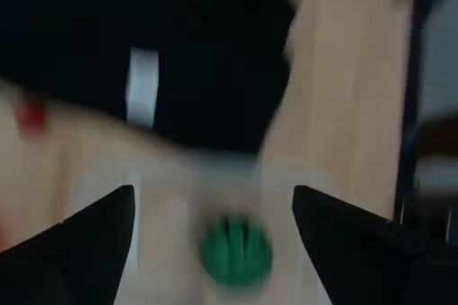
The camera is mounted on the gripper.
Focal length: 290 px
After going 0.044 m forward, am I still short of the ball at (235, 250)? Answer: Yes.
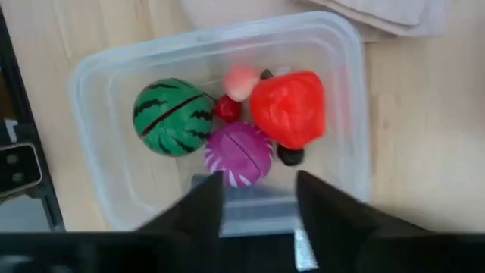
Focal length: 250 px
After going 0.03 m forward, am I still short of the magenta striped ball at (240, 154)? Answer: Yes.
